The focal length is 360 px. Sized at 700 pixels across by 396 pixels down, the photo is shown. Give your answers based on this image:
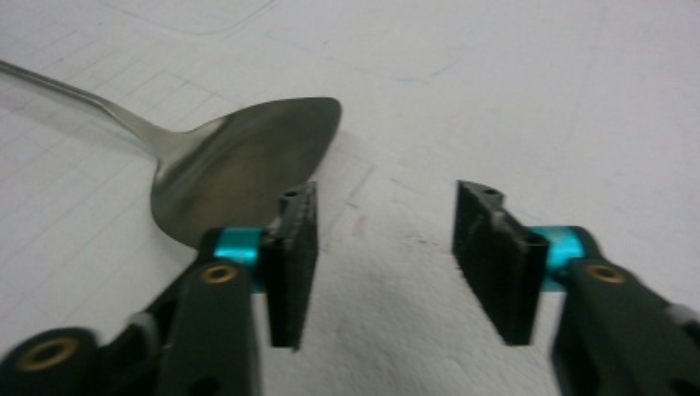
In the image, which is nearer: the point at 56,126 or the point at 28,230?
the point at 28,230

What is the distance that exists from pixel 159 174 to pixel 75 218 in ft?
0.121

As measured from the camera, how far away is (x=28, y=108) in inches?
7.34

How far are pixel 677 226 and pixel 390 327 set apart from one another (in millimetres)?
132

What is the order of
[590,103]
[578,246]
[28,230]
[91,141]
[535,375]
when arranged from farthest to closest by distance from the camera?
[590,103]
[91,141]
[28,230]
[535,375]
[578,246]

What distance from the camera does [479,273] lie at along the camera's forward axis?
8.8 cm

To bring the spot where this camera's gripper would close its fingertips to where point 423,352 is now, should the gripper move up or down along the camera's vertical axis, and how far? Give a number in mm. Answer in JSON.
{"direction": "down", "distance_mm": 46}

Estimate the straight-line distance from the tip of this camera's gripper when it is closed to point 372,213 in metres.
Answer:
0.041

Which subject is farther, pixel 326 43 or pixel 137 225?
pixel 326 43

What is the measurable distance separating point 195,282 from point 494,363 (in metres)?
0.103

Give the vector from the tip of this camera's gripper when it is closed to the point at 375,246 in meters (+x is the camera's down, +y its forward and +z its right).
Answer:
(0.013, 0.032, 0.002)

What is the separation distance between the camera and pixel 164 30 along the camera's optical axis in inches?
9.06

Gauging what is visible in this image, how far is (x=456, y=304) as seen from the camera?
131 millimetres

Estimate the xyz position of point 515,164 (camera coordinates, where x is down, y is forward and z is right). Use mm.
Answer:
(-16, 170, 79)

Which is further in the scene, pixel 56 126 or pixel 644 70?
pixel 644 70

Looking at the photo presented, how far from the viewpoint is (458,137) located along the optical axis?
0.179 meters

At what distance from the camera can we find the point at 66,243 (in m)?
0.143

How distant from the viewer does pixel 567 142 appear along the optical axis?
7.04 inches

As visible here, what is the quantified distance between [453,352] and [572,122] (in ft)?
0.456

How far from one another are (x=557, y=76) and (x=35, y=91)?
293mm

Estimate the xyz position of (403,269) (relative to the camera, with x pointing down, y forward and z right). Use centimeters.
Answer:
(2.8, 13.9, 2.1)

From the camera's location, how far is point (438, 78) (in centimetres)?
20.6

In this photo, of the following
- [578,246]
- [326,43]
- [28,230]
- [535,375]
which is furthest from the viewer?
[326,43]

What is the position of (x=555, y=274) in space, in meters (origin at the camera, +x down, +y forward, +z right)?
(0.016, 0.074, 0.043)

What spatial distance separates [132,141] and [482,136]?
173 mm

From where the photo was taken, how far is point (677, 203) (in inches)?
6.24

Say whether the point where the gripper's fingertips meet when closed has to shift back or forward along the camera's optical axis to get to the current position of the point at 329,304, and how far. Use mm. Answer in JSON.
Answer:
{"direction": "forward", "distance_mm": 18}
